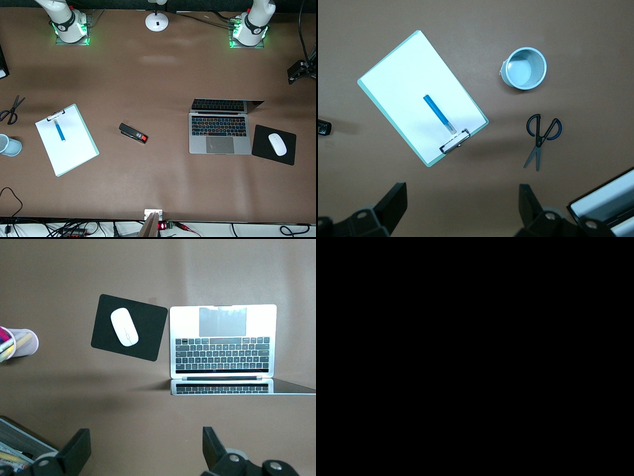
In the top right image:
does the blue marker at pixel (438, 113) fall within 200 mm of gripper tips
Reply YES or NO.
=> NO
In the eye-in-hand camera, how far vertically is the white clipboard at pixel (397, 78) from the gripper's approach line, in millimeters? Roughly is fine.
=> Up 128 mm
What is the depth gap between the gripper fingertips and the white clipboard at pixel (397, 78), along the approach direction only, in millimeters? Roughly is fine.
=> 367 mm
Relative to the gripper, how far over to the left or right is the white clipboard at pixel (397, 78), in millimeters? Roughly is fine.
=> Left 201 mm
